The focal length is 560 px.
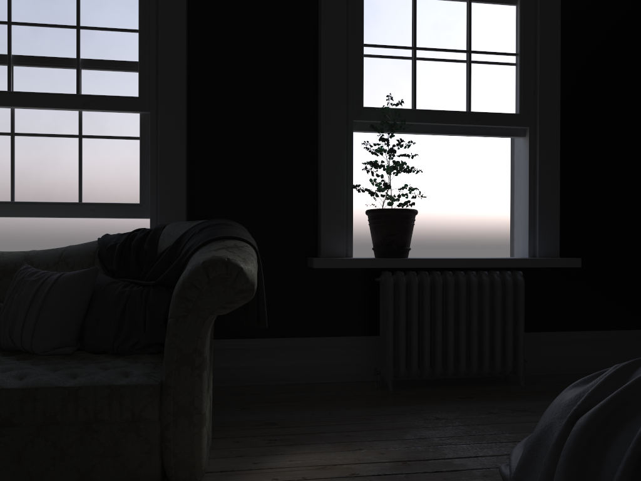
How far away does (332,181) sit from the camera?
394 cm

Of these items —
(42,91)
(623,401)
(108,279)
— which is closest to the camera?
(623,401)

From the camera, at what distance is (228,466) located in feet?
8.16

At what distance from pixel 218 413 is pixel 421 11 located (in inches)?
124

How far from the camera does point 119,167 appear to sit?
150 inches

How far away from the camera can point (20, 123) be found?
3.71m

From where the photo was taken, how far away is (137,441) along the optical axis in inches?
89.4

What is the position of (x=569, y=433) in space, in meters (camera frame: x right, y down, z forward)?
(0.73, 0.53, 1.63)

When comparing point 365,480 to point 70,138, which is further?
point 70,138

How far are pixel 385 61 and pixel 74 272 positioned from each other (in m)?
2.59

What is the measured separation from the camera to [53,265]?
3157 mm

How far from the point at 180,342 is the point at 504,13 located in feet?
11.5

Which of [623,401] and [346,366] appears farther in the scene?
[346,366]

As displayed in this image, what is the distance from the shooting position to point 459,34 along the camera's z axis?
414 cm

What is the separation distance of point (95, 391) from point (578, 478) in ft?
5.82

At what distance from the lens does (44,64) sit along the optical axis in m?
3.68

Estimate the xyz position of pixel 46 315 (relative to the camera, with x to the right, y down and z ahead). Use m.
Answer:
(-1.35, 0.31, 2.74)

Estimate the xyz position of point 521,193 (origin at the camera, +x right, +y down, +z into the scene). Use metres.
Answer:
(1.63, -0.47, 4.48)

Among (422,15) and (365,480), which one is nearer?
(365,480)

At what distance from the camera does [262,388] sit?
386 cm

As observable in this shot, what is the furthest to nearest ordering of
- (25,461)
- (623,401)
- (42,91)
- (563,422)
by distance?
(42,91) → (25,461) → (563,422) → (623,401)

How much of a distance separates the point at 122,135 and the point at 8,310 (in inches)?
58.6

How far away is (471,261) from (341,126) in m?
1.33
